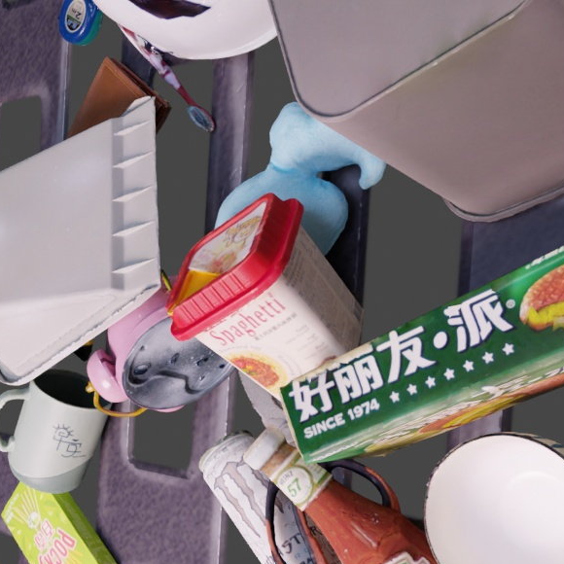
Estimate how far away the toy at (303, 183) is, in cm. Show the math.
Opposite edges: (295, 102), (216, 227)
Physical size: about 12.1 cm
Size in the image = sqrt((295 - 216)^2 + (227 - 102)^2) = 148 px
Focal length: about 890 px
Distance = focal length * physical size / size in the image = 890 * 12.1 / 148 = 72.8 cm
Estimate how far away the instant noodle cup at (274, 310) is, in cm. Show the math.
Opposite edges: (174, 336), (313, 240)
Physical size: about 13.0 cm
Size in the image = sqrt((313 - 174)^2 + (336 - 240)^2) = 169 px
Distance = focal length * physical size / size in the image = 890 * 13.0 / 169 = 68.5 cm
